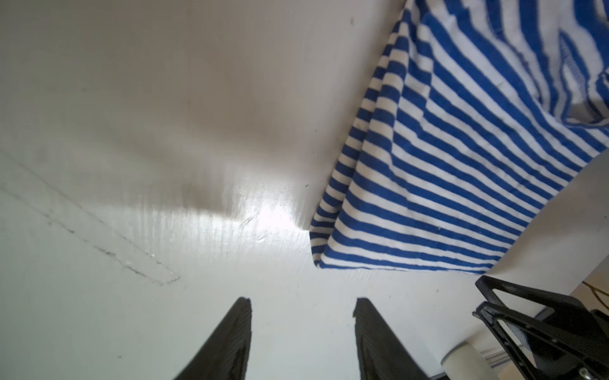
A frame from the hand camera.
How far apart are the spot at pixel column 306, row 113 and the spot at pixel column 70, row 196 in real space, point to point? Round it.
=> ~11 centimeters
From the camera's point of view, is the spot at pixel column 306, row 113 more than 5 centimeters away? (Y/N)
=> Y
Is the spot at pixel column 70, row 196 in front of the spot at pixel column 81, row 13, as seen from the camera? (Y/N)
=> N
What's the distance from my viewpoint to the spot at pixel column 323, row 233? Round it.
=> ~13 centimeters
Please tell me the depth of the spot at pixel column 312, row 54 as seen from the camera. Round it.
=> ~9 centimeters
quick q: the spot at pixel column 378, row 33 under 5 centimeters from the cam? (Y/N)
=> N
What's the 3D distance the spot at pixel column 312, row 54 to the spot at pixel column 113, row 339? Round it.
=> ~19 centimeters
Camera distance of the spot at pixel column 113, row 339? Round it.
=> ~13 centimeters
